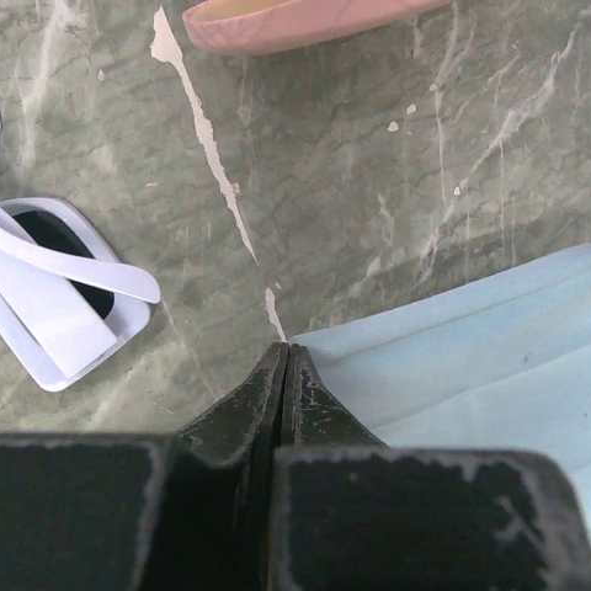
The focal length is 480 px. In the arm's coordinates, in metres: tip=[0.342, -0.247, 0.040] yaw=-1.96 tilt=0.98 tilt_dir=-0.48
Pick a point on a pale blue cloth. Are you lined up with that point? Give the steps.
Pale blue cloth: at (504, 360)
Spot straight below the gripper: (304, 358)
Offset right in the picture ≈ 0.074 m
Offset up in the picture ≈ -0.001 m
Picture right, in the arm's axes = (cos(yaw), sin(yaw)) = (cos(-1.96), sin(-1.96)) = (-0.379, -0.925)
Picture up, in the arm's axes = (-sin(yaw), cos(yaw)) = (0.925, -0.379)
Move = offset right × picture right + offset up × picture up = 0.074 × (-0.379, -0.925) + (-0.001) × (0.925, -0.379) = (-0.029, -0.068) m
Target = tip + move = (0.342, -0.247) + (-0.029, -0.068) = (0.313, -0.315) m
Length of the move = √((-0.029)² + (-0.068)²) = 0.074 m
Lined up (within 0.02 m)? 0.074 ≥ 0.02, so no
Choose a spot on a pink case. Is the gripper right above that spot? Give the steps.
Pink case: at (230, 27)
Spot straight below the gripper: (304, 358)
Offset right in the picture ≈ -0.027 m
Offset up in the picture ≈ 0.092 m
Picture right, in the arm's axes = (cos(yaw), sin(yaw)) = (cos(-1.96), sin(-1.96)) = (-0.379, -0.925)
Picture up, in the arm's axes = (-sin(yaw), cos(yaw)) = (0.925, -0.379)
Move = offset right × picture right + offset up × picture up = -0.027 × (-0.379, -0.925) + 0.092 × (0.925, -0.379) = (0.095, -0.010) m
Target = tip + move = (0.342, -0.247) + (0.095, -0.010) = (0.437, -0.257) m
Length of the move = √(0.095² + (-0.010)²) = 0.096 m
Lined up (within 0.02 m)? 0.096 ≥ 0.02, so no
